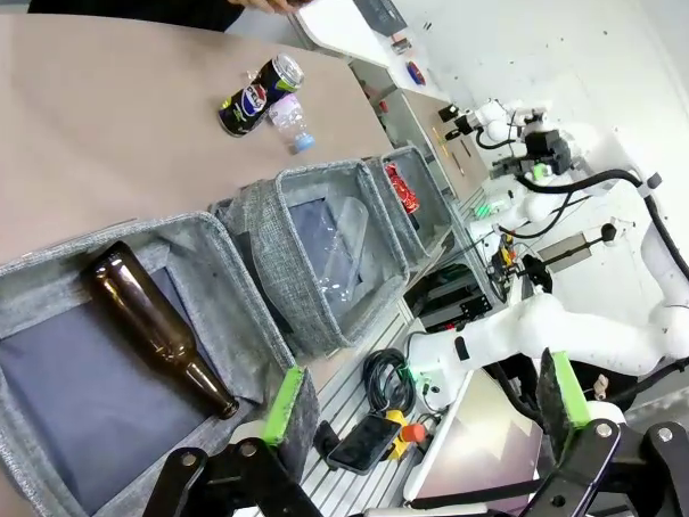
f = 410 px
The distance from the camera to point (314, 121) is 0.80 m.
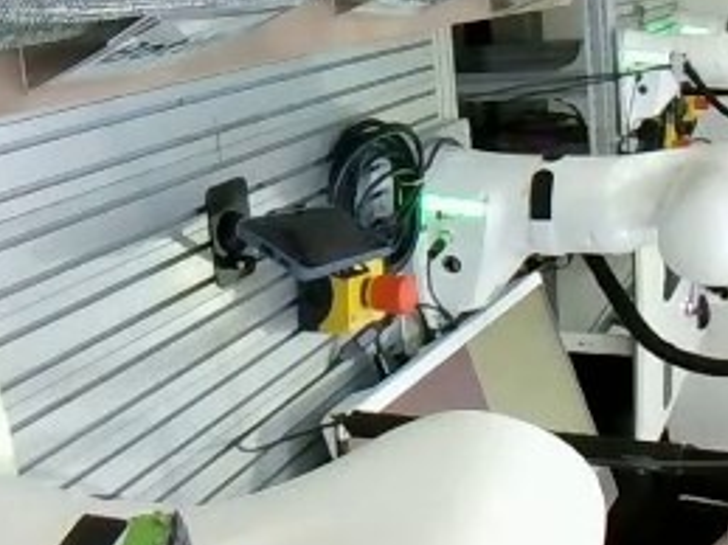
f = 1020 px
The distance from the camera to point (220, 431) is 0.86 m.
